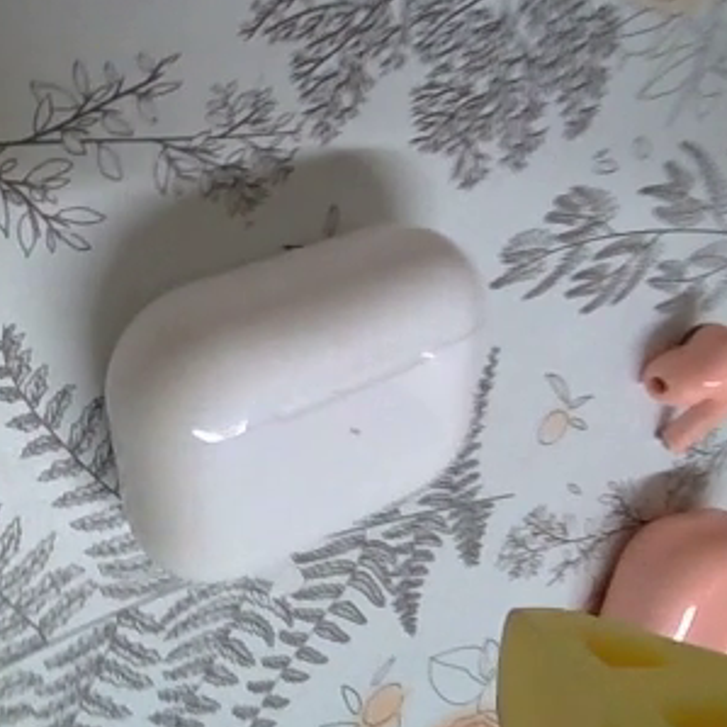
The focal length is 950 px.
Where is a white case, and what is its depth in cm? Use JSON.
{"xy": [290, 392], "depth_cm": 12.2}
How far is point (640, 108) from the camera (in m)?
0.18
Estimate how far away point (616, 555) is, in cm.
22.7
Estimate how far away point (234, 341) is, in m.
0.12
